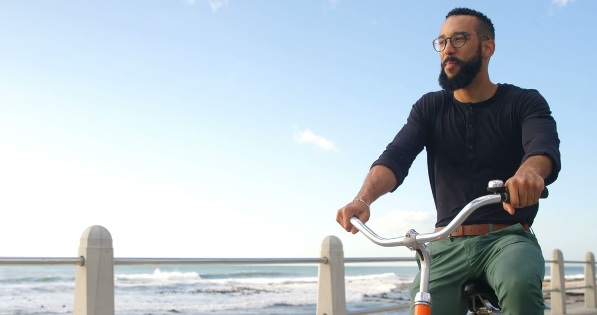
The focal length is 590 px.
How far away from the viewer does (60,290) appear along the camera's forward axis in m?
24.1

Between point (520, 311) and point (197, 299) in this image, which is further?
point (197, 299)

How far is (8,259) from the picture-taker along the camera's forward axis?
3.78m

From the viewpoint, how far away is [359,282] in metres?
34.9

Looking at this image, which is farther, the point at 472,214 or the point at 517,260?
the point at 472,214

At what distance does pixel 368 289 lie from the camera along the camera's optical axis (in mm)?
29891

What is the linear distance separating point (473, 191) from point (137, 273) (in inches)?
1282

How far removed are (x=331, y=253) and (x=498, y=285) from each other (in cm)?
368

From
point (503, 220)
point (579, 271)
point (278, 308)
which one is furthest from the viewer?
point (579, 271)

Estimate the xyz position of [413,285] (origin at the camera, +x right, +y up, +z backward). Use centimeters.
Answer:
(38, -42, -195)

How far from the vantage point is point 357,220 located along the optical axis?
167cm

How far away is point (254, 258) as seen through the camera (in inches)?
196

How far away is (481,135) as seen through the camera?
209 centimetres

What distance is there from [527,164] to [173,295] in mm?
23555

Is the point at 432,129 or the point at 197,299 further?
the point at 197,299

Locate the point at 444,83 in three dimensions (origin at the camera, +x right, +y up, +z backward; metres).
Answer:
(0.52, 0.26, -2.11)

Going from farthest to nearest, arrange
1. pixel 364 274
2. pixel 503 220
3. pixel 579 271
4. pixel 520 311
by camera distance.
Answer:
pixel 579 271 > pixel 364 274 > pixel 503 220 > pixel 520 311

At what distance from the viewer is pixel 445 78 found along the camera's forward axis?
2.10 meters

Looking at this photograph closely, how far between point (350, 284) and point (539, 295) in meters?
32.3

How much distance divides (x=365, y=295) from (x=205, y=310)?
9.06 metres

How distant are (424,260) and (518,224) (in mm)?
522

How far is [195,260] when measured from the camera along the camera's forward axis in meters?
4.69

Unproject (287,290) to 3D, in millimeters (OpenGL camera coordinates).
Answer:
(-530, -6246, -27719)
